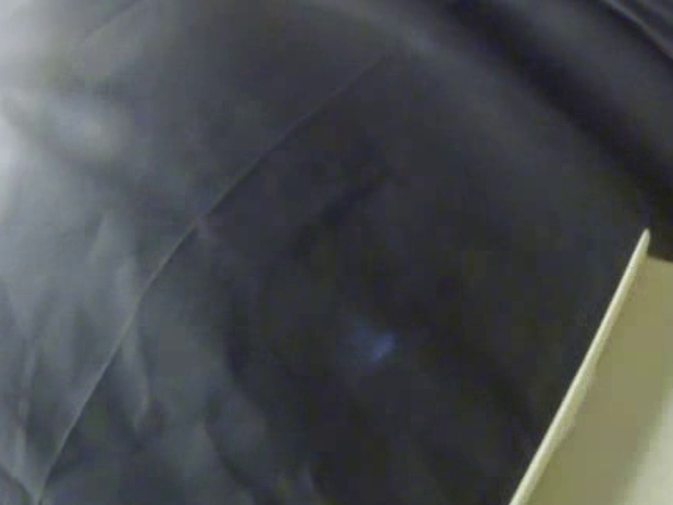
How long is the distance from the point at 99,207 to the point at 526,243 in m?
0.43

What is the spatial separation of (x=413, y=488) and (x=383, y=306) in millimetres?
196

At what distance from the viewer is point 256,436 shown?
418 millimetres

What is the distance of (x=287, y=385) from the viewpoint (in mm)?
436

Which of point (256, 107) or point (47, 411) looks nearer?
point (47, 411)

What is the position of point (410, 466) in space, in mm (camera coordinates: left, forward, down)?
(-61, 425, 221)

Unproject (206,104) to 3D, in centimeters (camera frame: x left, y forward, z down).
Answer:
(14.3, 51.5, -18.3)

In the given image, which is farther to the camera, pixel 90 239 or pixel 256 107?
pixel 256 107

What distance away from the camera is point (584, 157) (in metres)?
0.55

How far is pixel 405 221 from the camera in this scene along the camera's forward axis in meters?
0.50

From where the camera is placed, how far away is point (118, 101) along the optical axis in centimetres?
50.5

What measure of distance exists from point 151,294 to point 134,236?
2.62 inches

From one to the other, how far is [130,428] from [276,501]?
0.499ft

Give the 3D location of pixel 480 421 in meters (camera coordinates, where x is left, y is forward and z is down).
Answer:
(-0.135, 0.451, 0.183)

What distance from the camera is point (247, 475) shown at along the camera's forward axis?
16.03 inches

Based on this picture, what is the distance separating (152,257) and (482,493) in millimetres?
404

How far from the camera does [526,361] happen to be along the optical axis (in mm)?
476

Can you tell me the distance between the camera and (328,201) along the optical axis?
0.49 m

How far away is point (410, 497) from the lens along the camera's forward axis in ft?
1.36

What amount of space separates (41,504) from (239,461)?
220 mm

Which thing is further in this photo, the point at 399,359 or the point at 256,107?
the point at 256,107
